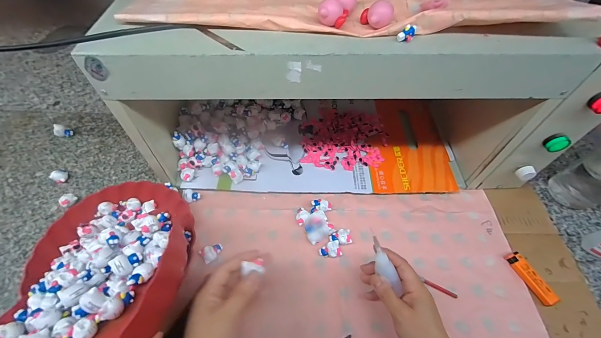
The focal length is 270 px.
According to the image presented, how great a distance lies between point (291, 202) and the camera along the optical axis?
500 mm

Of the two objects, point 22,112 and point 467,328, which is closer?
point 467,328

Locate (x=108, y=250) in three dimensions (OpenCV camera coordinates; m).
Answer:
(-0.236, 0.100, 0.328)

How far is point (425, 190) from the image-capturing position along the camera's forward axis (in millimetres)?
511

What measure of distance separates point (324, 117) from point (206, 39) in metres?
0.353

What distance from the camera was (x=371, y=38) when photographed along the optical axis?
32.9cm

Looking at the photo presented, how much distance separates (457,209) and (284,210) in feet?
1.036

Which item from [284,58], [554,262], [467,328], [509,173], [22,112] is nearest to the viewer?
[284,58]

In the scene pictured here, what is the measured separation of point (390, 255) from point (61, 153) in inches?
26.62

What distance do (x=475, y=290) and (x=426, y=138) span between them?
30.5 cm

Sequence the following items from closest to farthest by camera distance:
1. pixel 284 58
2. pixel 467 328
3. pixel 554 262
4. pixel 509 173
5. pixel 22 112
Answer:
1. pixel 284 58
2. pixel 467 328
3. pixel 554 262
4. pixel 509 173
5. pixel 22 112

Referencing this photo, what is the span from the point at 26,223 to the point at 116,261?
32.0 centimetres

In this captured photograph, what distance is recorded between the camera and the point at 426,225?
1.596 feet

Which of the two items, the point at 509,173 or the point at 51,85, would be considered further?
the point at 51,85

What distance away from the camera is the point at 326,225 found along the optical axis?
18.50 inches

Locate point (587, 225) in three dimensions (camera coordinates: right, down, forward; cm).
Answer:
(51.0, 10.0, 49.5)

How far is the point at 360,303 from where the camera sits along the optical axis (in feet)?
1.366

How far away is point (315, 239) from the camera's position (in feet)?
1.501

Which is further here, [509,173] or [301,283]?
[509,173]

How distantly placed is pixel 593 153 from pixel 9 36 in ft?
4.971

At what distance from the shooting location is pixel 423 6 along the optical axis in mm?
347

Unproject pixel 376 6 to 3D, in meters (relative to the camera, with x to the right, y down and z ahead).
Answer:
(0.088, -0.189, 0.321)

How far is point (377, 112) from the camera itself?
0.626m
